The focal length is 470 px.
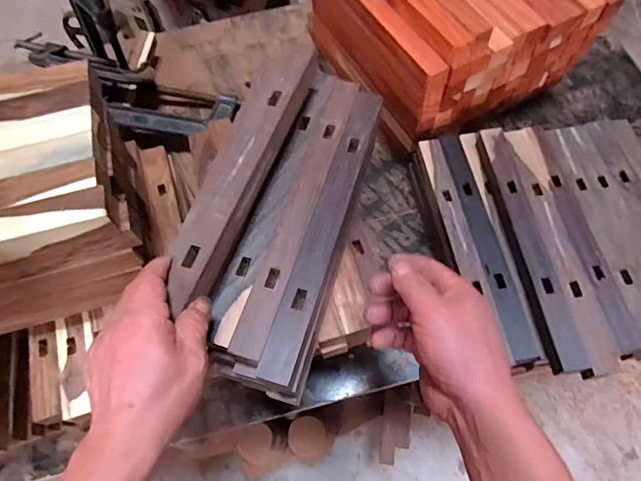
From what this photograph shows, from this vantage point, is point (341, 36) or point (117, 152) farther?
point (341, 36)

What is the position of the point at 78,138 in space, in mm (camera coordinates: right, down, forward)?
(-206, -87, 395)

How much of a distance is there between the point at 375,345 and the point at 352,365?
24.2 cm

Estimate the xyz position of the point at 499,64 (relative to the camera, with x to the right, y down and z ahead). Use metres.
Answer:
(0.237, -0.234, 0.617)

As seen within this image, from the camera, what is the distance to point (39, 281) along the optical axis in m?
0.418

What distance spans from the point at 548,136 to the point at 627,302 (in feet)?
0.815

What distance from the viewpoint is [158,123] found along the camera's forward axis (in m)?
0.759

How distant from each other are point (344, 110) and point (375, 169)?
25.5 centimetres

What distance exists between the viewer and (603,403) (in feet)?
4.010

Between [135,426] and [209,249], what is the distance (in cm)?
14.3

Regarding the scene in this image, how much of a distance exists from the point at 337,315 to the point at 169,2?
102.0 cm

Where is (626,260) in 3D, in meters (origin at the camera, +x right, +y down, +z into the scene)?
(0.377, 0.024, 0.573)

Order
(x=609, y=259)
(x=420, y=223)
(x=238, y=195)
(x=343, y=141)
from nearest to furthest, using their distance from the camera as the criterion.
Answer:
1. (x=238, y=195)
2. (x=343, y=141)
3. (x=609, y=259)
4. (x=420, y=223)

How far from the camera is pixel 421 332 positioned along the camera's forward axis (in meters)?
0.329

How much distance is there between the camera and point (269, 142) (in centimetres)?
43.7

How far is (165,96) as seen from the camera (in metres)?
0.833

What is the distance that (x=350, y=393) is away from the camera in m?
0.618

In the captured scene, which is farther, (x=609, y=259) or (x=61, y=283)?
(x=609, y=259)

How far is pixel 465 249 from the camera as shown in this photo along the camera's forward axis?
59.3 cm

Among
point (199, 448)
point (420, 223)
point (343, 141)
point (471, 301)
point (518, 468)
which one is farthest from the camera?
point (199, 448)

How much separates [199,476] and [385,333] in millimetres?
1005

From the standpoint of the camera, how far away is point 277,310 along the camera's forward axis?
417mm

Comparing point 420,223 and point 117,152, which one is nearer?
point 117,152
